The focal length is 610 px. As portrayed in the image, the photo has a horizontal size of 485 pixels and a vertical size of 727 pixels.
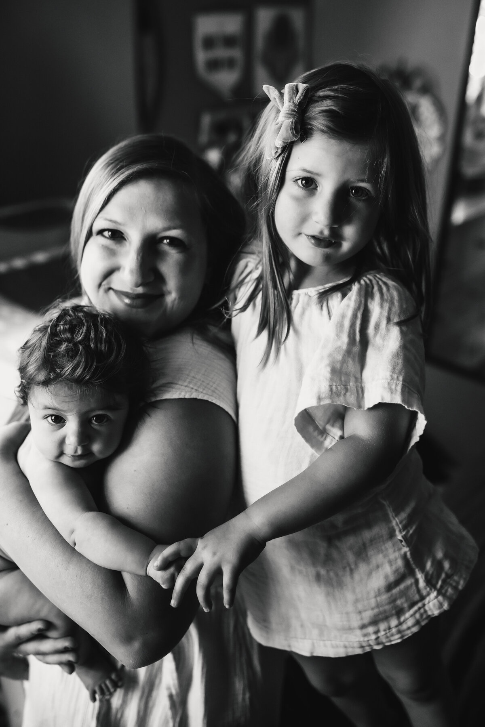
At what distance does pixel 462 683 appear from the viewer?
150 centimetres

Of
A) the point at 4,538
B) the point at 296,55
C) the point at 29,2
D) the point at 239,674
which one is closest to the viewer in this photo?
the point at 4,538

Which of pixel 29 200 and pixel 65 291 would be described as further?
pixel 29 200

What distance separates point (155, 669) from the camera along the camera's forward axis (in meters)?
0.97

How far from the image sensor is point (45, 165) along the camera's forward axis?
325cm

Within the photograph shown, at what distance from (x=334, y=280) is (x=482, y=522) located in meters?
1.33

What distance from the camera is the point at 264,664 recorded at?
1.06m

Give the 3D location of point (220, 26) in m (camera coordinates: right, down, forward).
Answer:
(-0.12, -1.80, 3.24)

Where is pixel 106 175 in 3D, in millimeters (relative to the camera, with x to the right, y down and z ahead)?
(-198, -273, 882)

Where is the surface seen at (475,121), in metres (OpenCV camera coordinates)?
(1.15, -1.19, 2.99)

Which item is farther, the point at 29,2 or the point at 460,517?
the point at 29,2

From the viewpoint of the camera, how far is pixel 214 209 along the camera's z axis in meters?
0.94

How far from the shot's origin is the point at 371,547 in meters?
0.89

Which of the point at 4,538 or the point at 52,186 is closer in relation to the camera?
the point at 4,538

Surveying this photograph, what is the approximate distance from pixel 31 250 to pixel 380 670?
2.36 m

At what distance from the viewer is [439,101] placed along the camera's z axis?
2.98 meters

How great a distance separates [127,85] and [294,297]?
2.68m

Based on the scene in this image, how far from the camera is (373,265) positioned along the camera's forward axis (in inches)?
33.8

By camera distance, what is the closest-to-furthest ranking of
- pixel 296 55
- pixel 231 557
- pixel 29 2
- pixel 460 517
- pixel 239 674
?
pixel 231 557, pixel 239 674, pixel 460 517, pixel 29 2, pixel 296 55

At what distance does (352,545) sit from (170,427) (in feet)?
1.04

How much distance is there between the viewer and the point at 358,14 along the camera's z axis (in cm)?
323

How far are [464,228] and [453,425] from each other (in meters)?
1.17

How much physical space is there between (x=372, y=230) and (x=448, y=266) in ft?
9.25
